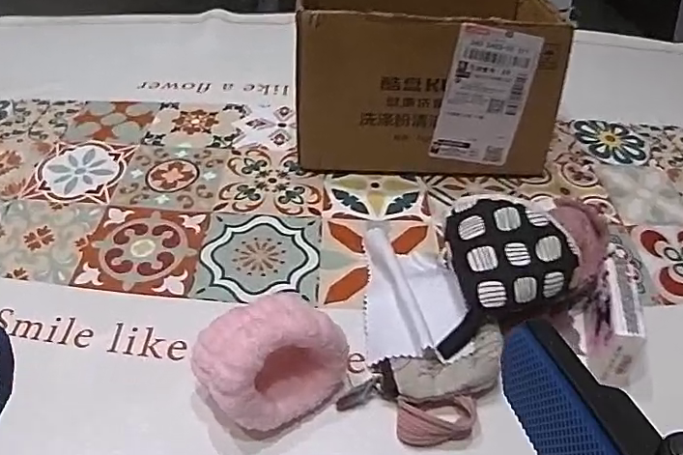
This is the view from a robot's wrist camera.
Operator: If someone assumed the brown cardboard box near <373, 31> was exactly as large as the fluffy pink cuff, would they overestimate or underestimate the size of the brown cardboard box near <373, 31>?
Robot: underestimate
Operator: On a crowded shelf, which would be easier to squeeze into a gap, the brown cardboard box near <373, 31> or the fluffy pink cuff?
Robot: the fluffy pink cuff
